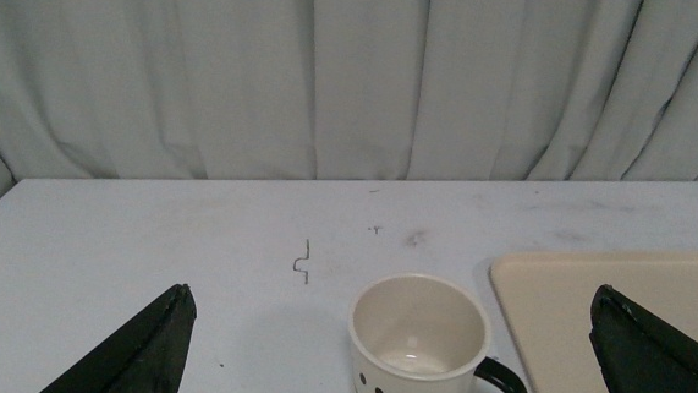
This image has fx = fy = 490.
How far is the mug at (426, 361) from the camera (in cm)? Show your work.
Physical span ≈ 9.0 cm
Opposite edges: (352, 364), (493, 359)
Span in pixels = √((493 − 352)² + (364 − 359)²) = 141 px
Depth = focal length × physical span ÷ span in pixels = 490 × 9.0 ÷ 141 = 31.3 cm
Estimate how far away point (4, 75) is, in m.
0.536
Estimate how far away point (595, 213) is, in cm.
58.9
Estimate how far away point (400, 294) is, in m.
0.367
